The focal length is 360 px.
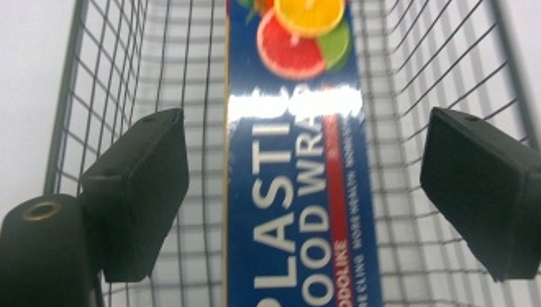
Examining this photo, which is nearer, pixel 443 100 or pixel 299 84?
pixel 299 84

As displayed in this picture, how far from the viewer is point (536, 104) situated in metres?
0.19

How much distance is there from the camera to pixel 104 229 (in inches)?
2.91

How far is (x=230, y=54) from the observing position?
5.38 inches

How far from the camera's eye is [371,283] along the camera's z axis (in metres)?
0.11

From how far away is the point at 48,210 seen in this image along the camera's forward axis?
0.07 metres

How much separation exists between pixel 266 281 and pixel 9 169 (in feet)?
0.51

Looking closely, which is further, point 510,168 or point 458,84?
point 458,84

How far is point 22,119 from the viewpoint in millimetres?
192

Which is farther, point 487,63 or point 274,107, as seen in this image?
point 487,63

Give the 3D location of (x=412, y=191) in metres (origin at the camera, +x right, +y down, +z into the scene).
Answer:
(0.072, 0.019, 0.178)

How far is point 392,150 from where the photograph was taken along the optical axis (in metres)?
0.18

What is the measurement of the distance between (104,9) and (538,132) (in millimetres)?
257

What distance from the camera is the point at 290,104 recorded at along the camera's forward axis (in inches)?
5.15

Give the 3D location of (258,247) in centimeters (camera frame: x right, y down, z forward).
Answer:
(-0.4, 3.0, 11.6)

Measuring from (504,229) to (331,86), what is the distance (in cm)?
7.6

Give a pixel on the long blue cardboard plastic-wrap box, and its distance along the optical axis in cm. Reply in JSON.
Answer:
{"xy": [300, 217], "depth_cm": 11.9}

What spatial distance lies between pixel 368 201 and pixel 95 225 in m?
0.08
